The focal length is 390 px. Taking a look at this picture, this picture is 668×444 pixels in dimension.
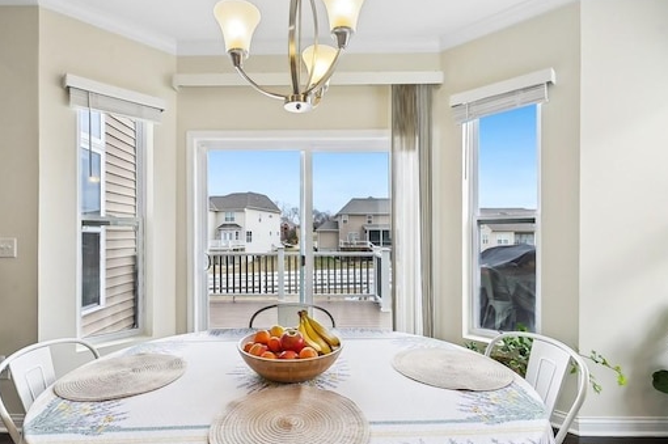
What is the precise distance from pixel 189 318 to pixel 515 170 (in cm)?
261

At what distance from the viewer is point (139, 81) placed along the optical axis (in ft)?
8.90

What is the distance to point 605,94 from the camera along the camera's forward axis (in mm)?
2405

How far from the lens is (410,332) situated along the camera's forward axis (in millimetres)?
2918

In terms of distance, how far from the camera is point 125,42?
2.64m

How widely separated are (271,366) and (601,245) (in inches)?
83.9

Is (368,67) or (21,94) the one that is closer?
(21,94)

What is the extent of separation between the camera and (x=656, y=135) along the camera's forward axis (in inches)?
94.5

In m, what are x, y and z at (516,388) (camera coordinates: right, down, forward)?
(0.61, 0.56, 1.34)

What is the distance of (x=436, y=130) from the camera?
299cm

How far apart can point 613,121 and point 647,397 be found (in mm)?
1658

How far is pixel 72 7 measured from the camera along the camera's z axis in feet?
7.74

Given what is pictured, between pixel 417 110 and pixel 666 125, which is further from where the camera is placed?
pixel 417 110

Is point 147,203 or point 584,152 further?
point 147,203

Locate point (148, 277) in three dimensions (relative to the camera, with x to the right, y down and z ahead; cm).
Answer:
(-139, 41, 281)

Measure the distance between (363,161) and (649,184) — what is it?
1.78m

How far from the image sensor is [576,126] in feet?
7.95

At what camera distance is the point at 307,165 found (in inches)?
122

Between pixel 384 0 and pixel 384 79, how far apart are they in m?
0.55

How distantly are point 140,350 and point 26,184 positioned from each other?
1.43 meters

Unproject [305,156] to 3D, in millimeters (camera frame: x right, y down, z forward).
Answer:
(-234, -522, 3101)
